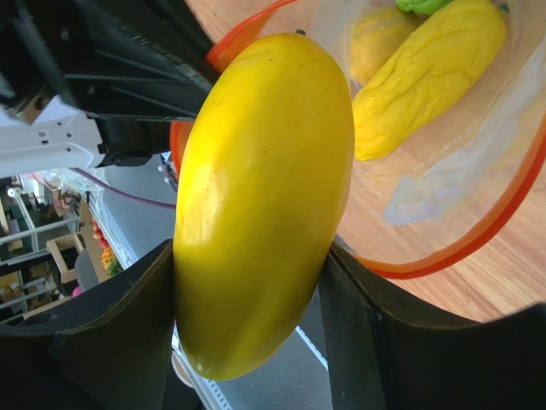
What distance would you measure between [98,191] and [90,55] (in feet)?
2.959

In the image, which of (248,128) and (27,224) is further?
(27,224)

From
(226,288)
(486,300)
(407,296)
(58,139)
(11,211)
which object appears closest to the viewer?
(407,296)

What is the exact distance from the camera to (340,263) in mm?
113

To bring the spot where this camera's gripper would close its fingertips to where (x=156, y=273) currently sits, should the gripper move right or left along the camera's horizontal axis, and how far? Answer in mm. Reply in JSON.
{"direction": "left", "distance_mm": 23}

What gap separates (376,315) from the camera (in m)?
0.075

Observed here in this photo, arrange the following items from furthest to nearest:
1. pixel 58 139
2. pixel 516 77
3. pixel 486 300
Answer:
pixel 58 139, pixel 486 300, pixel 516 77

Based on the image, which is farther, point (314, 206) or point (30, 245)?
point (30, 245)

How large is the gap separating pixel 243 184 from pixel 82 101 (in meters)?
0.099

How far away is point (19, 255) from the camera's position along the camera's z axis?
3.844m

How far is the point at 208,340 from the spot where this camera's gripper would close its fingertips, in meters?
0.043

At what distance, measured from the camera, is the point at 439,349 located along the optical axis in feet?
0.167

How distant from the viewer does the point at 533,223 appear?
283 millimetres

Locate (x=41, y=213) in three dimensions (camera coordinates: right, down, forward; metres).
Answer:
(-2.654, 0.096, 3.994)

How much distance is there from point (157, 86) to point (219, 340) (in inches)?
4.13

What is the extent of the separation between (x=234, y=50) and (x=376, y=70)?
5.79 inches

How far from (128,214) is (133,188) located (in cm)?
9.7

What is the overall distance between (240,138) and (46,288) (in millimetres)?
4900

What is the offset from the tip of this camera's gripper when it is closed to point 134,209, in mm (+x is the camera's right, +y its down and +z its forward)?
(-305, -5, 665)

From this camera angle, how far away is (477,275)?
32.1 centimetres

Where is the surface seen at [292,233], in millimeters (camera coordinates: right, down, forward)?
(5, 8, 107)

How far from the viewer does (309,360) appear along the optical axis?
1.668 feet

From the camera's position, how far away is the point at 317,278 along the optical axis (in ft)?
0.410

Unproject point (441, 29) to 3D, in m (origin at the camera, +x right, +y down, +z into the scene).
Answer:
(0.097, -0.102, 0.218)

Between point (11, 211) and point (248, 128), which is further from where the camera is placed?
point (11, 211)

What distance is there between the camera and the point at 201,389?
2.568 ft

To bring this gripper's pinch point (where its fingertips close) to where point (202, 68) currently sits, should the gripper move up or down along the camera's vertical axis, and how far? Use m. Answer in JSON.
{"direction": "up", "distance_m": 0.069}
